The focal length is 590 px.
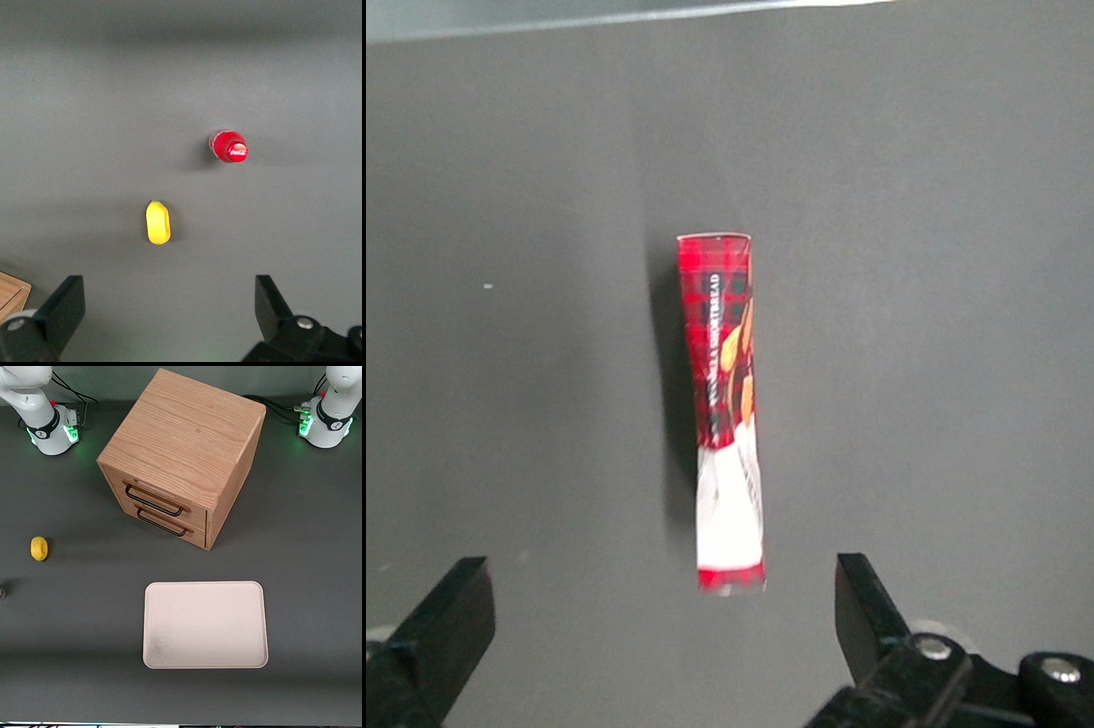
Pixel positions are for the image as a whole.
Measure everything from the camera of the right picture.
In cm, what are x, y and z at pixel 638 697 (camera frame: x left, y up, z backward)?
(7.5, -27.3, -47.0)

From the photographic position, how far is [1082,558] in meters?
0.465

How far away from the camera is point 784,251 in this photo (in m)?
0.433

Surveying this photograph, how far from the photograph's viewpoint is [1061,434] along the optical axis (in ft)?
1.489

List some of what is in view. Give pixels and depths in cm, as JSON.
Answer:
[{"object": "red cookie box", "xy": [728, 411], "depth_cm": 34.0}]

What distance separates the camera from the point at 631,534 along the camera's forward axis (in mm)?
455

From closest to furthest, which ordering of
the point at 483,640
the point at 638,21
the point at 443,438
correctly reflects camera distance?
1. the point at 483,640
2. the point at 638,21
3. the point at 443,438

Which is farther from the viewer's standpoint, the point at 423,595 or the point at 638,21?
the point at 423,595

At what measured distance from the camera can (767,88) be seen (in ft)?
1.377

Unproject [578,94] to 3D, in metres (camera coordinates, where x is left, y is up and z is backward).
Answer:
(0.108, 0.193, -0.417)

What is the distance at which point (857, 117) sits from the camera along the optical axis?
1.390 feet

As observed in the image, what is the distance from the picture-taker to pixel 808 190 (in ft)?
1.405

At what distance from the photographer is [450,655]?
121mm

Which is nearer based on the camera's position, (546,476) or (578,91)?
(578,91)

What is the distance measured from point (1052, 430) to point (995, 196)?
179mm

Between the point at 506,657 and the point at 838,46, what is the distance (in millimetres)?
531

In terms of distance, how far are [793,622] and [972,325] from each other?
268 mm

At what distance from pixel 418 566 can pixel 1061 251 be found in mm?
547
